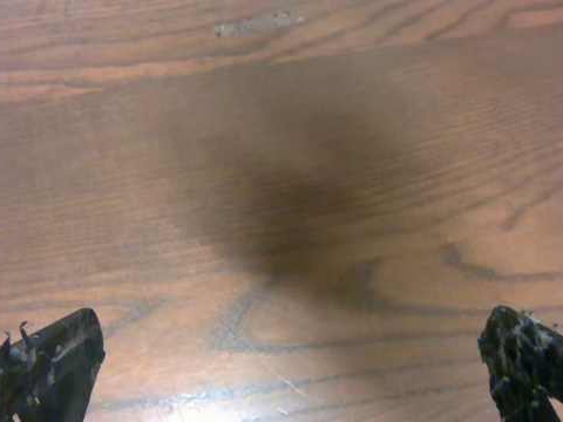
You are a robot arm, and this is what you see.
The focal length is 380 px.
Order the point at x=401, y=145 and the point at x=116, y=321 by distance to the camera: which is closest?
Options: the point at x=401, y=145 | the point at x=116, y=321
the point at x=116, y=321
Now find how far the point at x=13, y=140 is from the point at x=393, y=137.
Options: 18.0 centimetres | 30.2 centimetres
30.2 centimetres
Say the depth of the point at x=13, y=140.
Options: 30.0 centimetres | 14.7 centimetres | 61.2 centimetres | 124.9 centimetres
30.0 centimetres
